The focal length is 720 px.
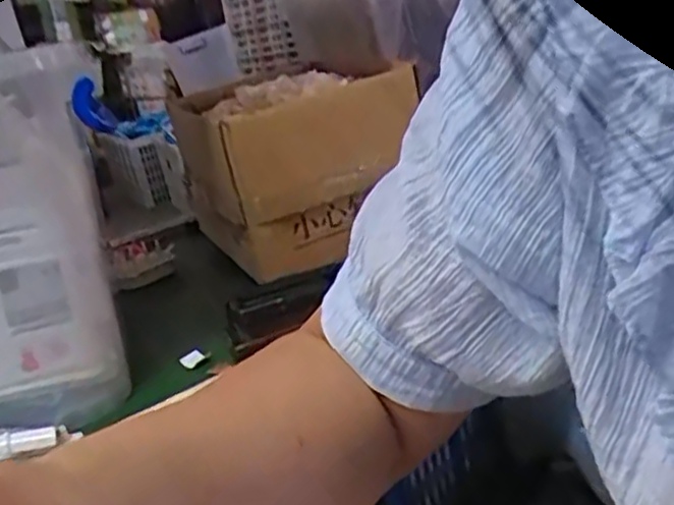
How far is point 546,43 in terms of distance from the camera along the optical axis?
266mm

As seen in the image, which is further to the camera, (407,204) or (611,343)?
(407,204)

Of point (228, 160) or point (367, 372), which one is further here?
point (228, 160)

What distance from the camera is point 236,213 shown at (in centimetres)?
77.2

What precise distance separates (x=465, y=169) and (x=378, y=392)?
0.123 meters

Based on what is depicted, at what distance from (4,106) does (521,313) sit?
1.536ft

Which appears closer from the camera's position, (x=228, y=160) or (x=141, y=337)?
(x=228, y=160)

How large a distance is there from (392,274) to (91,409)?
0.419 metres

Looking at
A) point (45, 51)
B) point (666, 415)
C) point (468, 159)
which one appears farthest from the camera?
point (45, 51)

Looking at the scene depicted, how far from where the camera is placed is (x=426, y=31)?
1.509 meters

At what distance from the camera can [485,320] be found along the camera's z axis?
30.9 cm

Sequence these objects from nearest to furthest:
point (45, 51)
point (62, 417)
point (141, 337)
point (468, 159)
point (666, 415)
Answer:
1. point (666, 415)
2. point (468, 159)
3. point (45, 51)
4. point (62, 417)
5. point (141, 337)

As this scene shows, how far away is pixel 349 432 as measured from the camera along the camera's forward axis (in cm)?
31.5

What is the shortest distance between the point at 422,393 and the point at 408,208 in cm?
9.2

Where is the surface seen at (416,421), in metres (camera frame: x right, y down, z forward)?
(0.041, 0.086, 0.366)

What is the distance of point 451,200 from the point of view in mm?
293

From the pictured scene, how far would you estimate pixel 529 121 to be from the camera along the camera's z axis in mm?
275

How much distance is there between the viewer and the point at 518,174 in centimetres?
28.0

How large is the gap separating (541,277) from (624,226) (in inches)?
1.80

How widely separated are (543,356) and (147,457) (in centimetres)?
16.9

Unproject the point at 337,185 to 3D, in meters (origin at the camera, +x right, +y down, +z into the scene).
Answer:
(0.001, -0.071, 0.768)

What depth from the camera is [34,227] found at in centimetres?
56.6

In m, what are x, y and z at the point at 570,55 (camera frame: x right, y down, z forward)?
(0.084, -0.071, 0.259)
